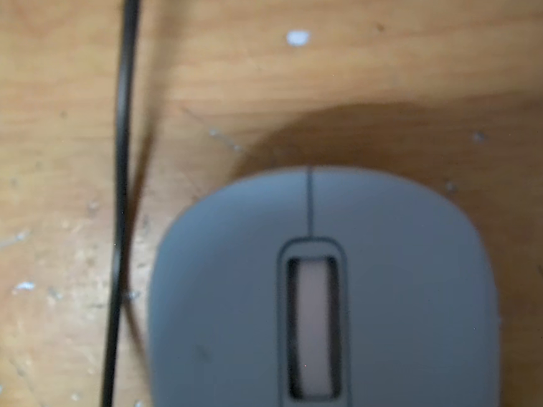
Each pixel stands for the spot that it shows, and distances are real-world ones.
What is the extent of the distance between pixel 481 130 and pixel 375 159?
20mm

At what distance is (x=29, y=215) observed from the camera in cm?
9.3

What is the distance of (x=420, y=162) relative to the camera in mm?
77

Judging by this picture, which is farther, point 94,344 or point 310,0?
point 94,344

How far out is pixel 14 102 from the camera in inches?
3.45

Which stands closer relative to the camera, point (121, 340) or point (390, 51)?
point (390, 51)

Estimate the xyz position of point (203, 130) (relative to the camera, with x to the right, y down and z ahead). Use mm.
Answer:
(-12, -13, 83)

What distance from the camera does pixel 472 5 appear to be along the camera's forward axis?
0.069 m

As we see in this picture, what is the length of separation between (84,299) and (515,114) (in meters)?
0.095

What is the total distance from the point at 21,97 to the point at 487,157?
0.294ft

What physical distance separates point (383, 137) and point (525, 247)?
0.116 ft

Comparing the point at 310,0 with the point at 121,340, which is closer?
the point at 310,0

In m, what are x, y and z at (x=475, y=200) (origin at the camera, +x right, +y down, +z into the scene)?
(0.040, -0.001, 0.077)

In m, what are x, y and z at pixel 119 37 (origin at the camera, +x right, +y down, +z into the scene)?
(-0.027, -0.028, 0.081)

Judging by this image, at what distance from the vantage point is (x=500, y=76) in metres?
0.071

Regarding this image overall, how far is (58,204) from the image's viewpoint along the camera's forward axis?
0.300 ft

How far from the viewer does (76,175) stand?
89mm

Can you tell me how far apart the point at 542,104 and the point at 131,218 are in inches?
3.23

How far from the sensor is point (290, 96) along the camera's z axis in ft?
0.257

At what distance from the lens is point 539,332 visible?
0.081m

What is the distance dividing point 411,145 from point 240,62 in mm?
35
